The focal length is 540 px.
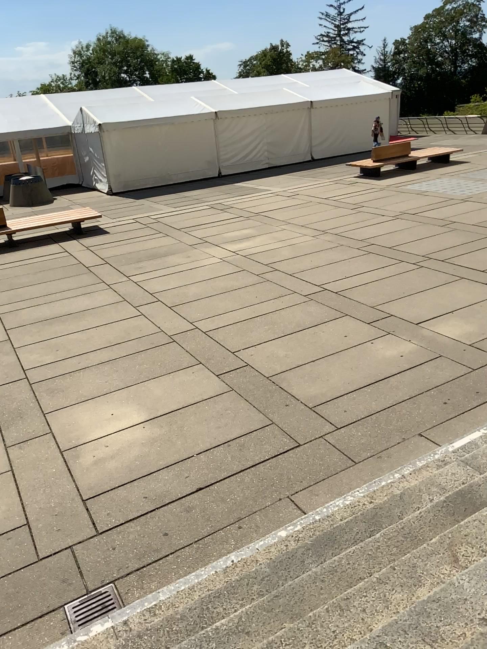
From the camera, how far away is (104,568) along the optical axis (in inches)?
135

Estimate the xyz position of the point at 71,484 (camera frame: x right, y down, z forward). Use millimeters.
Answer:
(-1335, 1300, 4191)

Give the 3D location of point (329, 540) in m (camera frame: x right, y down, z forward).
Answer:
(0.52, 1.32, 3.19)

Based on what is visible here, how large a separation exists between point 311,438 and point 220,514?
1136mm

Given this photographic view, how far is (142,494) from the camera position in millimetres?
4027

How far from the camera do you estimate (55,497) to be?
4059 millimetres

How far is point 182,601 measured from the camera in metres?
2.90

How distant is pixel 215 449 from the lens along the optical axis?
4.52 metres

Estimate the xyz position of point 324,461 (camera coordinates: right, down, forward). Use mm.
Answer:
(656, 1150, 4293)

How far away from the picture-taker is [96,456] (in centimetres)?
450

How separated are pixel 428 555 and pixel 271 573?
0.87m

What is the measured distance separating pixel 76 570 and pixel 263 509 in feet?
4.26

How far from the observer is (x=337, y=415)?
4840 millimetres

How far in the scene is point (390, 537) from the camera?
9.60 feet

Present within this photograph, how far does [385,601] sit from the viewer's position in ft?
7.81
